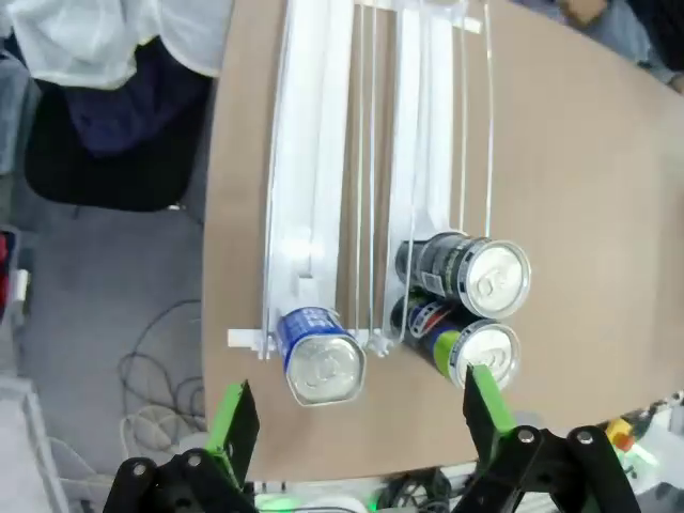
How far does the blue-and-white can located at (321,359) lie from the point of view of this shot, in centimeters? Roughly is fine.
about 23 cm
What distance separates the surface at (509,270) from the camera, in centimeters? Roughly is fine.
about 25 cm
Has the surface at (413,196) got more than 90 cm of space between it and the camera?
no
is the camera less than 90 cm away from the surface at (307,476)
yes
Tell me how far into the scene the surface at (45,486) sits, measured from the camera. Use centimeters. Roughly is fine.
about 108 cm
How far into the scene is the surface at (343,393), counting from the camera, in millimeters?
about 240 mm
